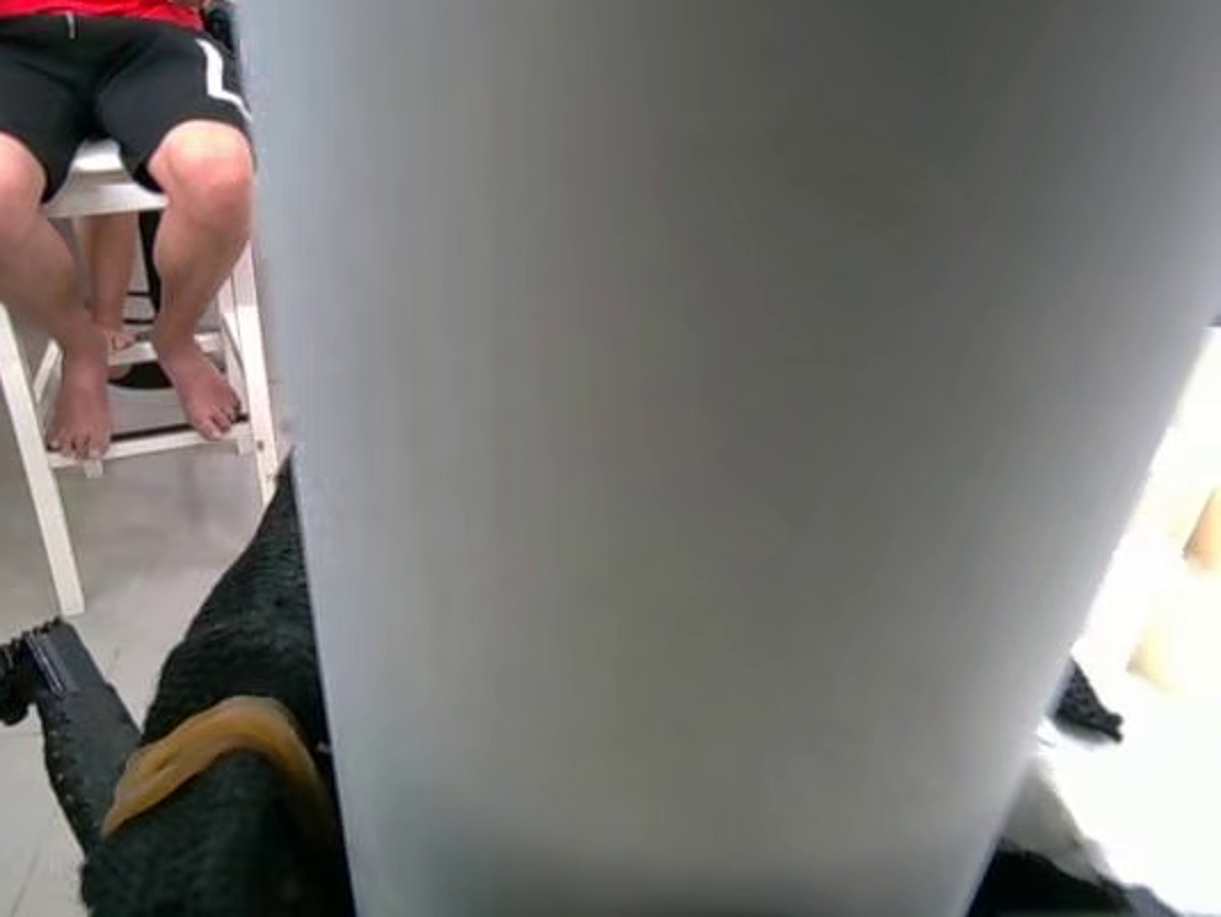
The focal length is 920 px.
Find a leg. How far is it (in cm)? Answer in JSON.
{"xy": [716, 346], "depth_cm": 4.6}
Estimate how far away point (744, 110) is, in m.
0.042
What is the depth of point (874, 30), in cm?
4.0
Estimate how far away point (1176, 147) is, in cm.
4.3
